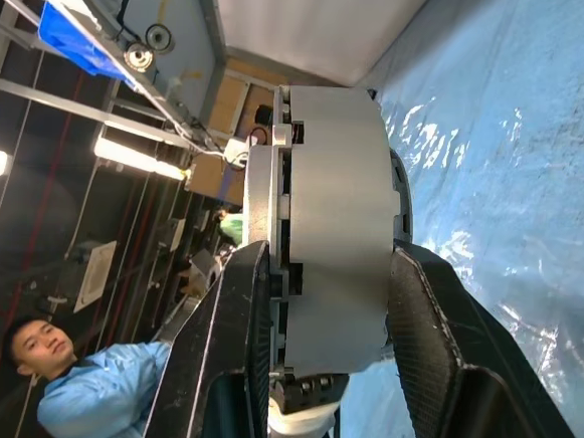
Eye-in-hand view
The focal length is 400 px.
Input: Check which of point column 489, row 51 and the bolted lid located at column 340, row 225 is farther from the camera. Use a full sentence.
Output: In terms of distance to the camera, between point column 489, row 51 and the bolted lid located at column 340, row 225 the larger belongs to point column 489, row 51.
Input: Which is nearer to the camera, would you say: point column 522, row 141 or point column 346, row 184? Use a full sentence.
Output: Of point column 346, row 184 and point column 522, row 141, the one nearer the lens is point column 346, row 184.
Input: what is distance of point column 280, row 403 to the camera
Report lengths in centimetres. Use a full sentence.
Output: Relative to the camera, point column 280, row 403 sits at a depth of 21.5 centimetres.
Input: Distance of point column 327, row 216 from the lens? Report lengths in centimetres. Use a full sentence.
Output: From the viewpoint of this photo, point column 327, row 216 is 9.3 centimetres away.
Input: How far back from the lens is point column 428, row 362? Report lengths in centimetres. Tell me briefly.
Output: The camera depth at point column 428, row 362 is 7.1 centimetres.
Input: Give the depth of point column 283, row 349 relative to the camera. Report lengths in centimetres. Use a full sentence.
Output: Judging by eye, point column 283, row 349 is 10.3 centimetres from the camera.
